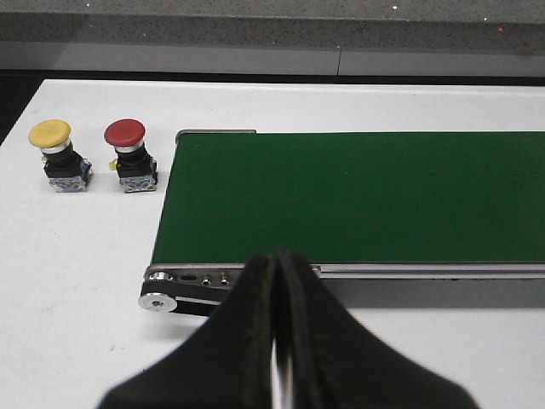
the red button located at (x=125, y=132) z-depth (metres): 0.408
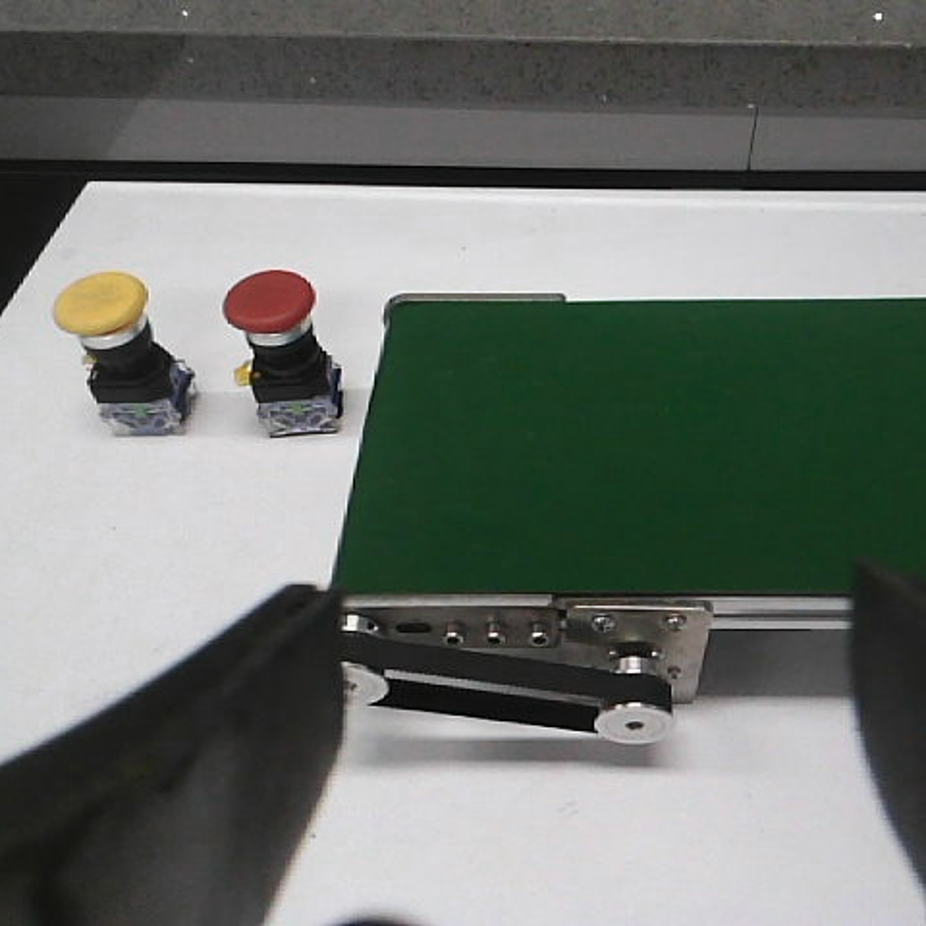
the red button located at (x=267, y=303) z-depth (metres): 0.411
